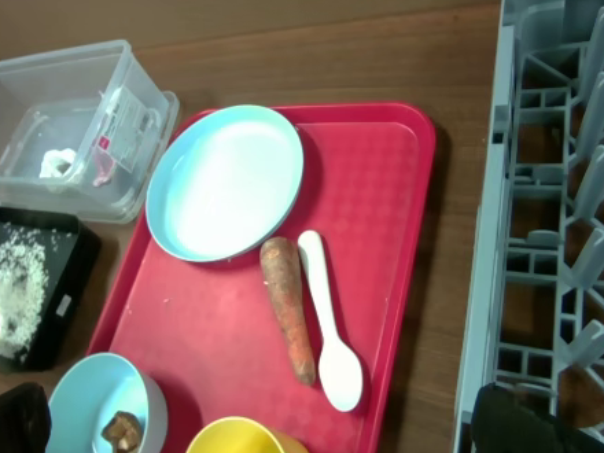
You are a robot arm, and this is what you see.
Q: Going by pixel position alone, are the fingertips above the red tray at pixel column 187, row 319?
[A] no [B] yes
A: [A]
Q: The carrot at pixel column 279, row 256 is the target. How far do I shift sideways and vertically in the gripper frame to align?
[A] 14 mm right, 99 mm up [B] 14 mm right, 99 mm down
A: [B]
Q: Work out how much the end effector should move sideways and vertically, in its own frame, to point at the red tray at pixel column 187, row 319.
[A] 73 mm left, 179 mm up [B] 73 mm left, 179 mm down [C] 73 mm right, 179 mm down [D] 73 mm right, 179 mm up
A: [B]
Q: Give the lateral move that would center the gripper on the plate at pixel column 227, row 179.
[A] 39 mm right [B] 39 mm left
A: [B]
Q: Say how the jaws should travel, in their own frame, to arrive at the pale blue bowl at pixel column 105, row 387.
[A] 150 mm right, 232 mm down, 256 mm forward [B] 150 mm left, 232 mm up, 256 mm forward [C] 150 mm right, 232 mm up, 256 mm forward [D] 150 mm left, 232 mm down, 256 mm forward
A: [D]
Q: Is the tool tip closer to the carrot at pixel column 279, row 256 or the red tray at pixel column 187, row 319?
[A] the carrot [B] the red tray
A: [A]
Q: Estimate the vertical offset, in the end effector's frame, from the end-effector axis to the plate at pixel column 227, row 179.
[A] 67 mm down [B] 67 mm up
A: [A]
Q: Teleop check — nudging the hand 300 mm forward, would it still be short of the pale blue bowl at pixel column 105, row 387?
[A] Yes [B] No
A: [B]
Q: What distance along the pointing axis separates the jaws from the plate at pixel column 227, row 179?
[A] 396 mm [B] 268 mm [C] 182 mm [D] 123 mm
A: [A]
